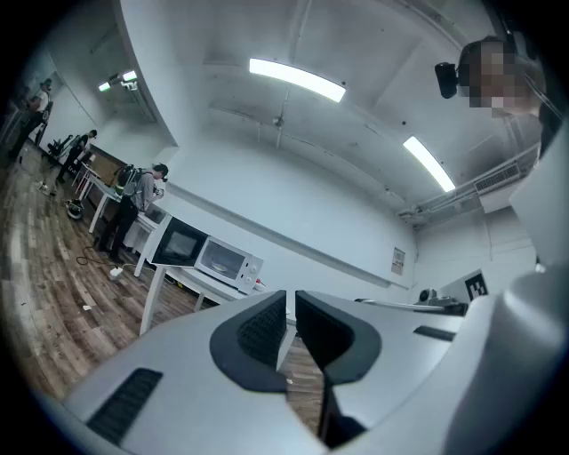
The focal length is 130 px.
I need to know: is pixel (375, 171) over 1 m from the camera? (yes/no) Yes.
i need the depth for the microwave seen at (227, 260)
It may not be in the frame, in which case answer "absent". About 0.84 m.
